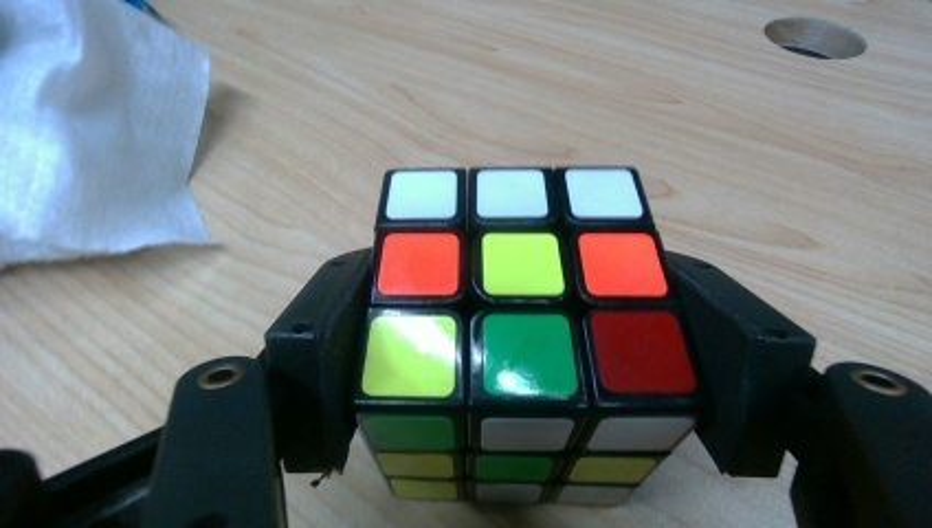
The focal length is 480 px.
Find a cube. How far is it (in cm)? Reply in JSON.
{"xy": [528, 320], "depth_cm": 7.7}
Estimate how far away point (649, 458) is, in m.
0.081
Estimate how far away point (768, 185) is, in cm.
18.3
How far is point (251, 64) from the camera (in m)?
0.252
